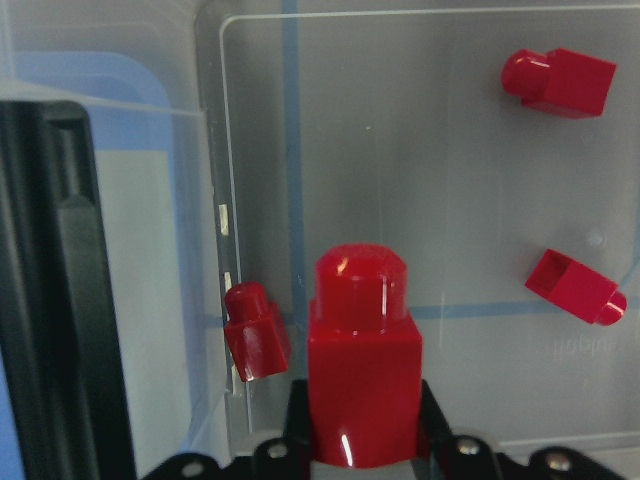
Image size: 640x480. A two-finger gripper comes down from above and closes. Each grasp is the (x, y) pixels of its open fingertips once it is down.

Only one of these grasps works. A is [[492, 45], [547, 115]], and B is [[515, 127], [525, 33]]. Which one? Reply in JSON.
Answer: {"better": "B", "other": "finger_hits_object"}

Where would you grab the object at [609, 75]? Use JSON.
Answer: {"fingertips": [[530, 125], [558, 41]]}

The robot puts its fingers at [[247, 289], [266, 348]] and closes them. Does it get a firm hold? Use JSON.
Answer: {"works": false, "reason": "too_narrow"}

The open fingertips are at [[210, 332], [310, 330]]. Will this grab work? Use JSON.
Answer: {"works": true}

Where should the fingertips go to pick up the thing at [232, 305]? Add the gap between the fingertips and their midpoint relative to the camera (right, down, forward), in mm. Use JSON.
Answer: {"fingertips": [[217, 330], [295, 307]], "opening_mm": 55, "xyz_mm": [-45, 52, 314]}

